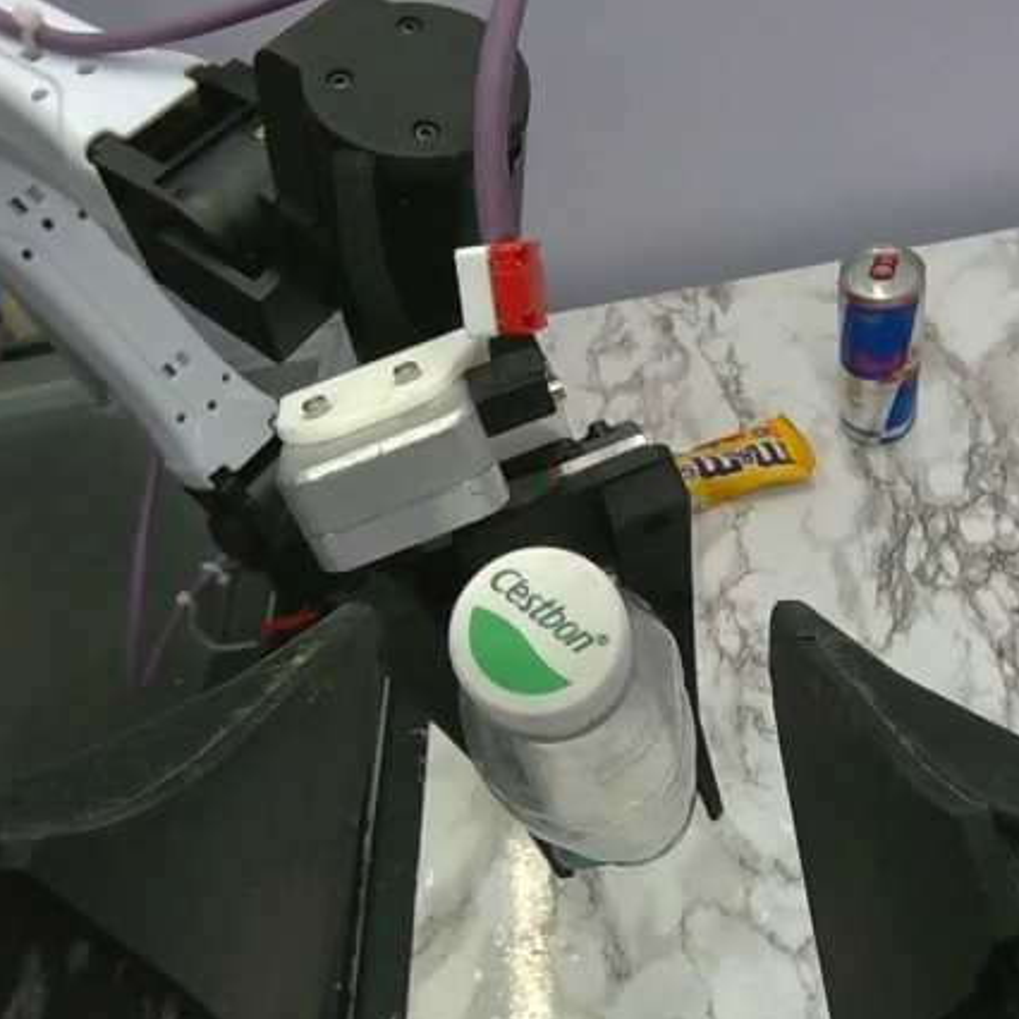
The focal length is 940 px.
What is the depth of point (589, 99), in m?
0.71
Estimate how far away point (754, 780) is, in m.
0.53
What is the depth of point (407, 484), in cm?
18.4
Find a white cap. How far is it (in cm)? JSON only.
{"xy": [539, 637], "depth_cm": 15.8}
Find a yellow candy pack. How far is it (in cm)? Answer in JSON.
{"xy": [766, 453], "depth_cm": 64.6}
